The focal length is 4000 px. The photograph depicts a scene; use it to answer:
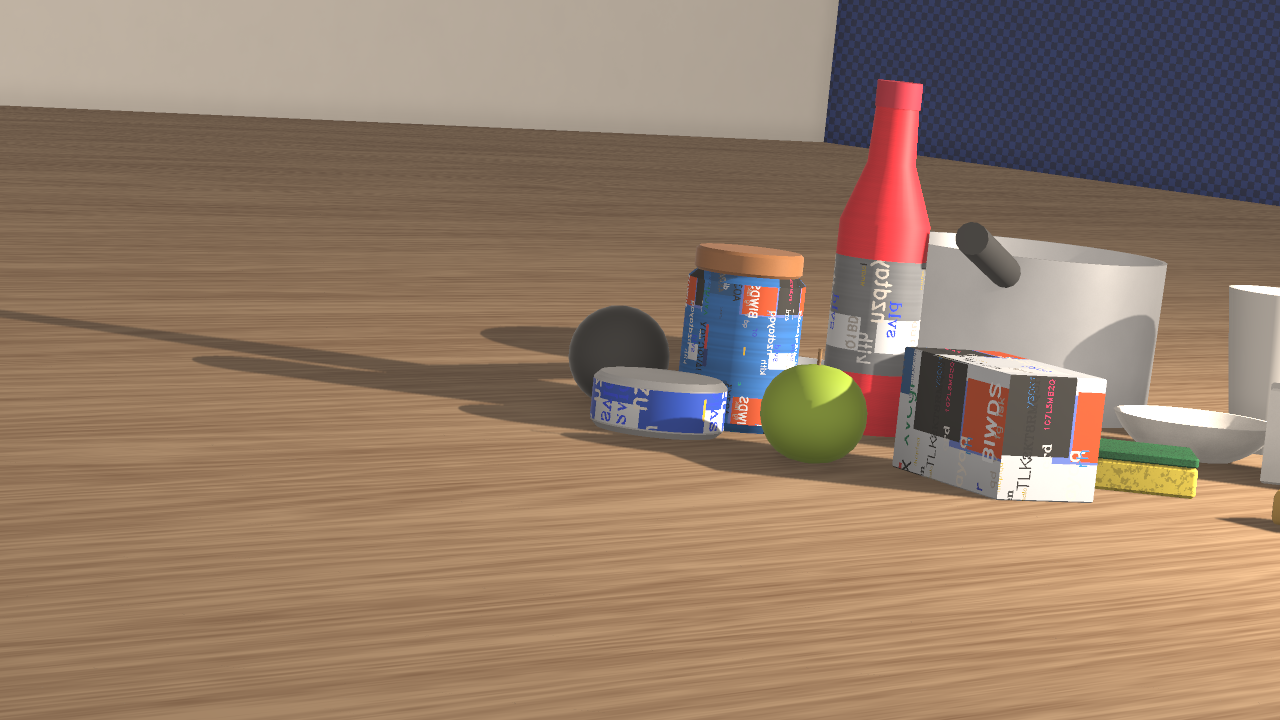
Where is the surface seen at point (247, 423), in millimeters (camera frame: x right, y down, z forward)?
(-232, 37, 2362)

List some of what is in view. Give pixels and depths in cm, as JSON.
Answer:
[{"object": "bowl", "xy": [1195, 431], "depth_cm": 263.1}, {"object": "can", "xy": [658, 403], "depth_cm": 248.7}]

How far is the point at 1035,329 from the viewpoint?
109.45 inches

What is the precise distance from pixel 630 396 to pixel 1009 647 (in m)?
0.673

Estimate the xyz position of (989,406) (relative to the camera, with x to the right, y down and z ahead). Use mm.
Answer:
(207, 28, 2375)

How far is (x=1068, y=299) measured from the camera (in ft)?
9.119

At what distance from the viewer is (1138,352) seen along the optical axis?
282.3 cm

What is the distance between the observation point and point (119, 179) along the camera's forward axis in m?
4.207

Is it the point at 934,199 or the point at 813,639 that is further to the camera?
the point at 934,199

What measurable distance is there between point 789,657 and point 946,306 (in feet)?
3.472

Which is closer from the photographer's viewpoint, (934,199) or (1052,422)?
(1052,422)

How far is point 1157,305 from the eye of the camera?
9.320 feet

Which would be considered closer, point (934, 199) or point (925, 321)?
point (925, 321)

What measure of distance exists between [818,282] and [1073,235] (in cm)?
116.6

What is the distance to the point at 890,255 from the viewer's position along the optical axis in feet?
8.557

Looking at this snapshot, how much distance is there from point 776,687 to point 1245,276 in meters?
2.889

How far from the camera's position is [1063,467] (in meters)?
2.382

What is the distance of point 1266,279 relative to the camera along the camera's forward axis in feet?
14.723
